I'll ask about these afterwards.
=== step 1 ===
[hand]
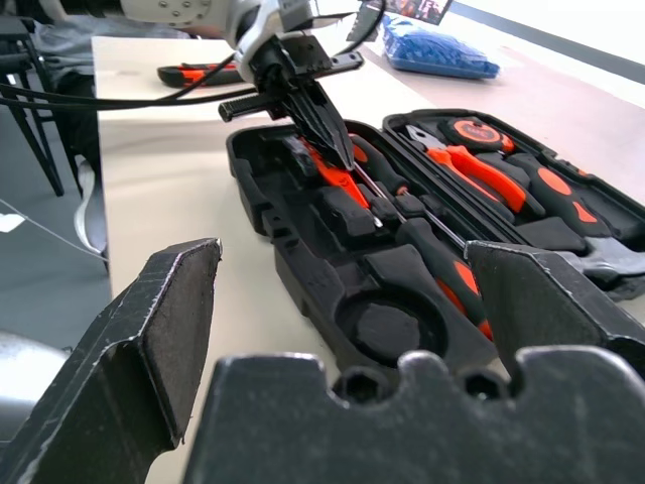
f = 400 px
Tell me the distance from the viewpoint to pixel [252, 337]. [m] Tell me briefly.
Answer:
The camera is 0.211 metres from pixel [252, 337].
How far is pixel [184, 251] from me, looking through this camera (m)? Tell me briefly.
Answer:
Depth: 0.081 metres.
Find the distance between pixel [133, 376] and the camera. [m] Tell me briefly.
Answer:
Somewhere near 0.060 metres.
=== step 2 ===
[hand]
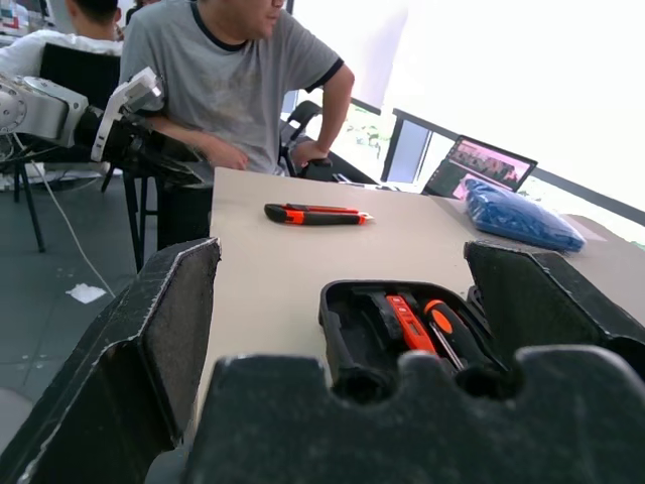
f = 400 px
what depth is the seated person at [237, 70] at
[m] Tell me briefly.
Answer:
Somewhere near 0.895 metres.
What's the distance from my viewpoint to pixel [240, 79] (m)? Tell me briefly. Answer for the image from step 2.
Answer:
Pixel [240, 79] sits about 0.904 metres away.
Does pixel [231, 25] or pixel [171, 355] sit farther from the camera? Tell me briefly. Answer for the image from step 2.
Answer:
Pixel [231, 25].
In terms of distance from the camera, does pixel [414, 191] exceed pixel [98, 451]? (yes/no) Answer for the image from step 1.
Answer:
Yes
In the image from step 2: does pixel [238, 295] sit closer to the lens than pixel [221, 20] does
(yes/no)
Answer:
Yes
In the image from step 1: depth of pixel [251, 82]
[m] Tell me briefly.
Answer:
I'd say 0.315 metres.
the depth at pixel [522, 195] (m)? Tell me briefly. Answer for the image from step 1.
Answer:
Depth: 0.297 metres.
